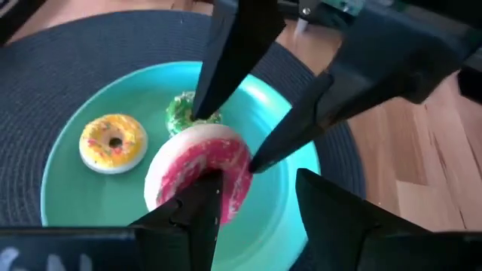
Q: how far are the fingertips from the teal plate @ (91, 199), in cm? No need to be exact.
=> around 14 cm
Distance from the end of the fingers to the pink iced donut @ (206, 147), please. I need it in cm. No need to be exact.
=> around 3 cm
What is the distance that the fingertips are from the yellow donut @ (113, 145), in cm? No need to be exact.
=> around 14 cm
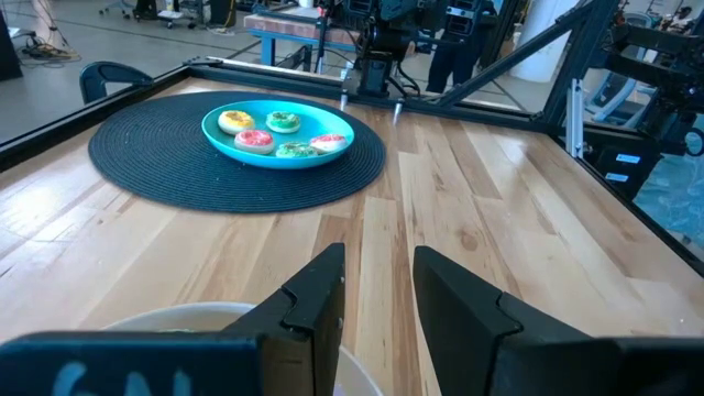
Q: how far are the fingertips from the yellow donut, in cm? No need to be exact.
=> around 44 cm
